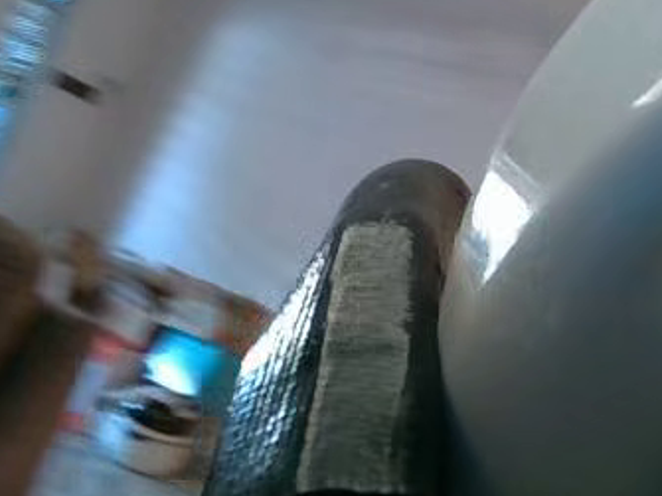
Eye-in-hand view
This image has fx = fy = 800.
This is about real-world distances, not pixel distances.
<question>How far is point (506,168) away from point (585,370)?</question>
<answer>1.6 cm.</answer>
<question>How far is point (568,445) away from point (540,475)?</question>
<answer>0.3 cm.</answer>
<question>What is the depth value of point (394,263)?</question>
<answer>6.8 cm.</answer>
<question>How far does point (518,443) lie from the point of view of this shot?</question>
<answer>5.8 cm.</answer>
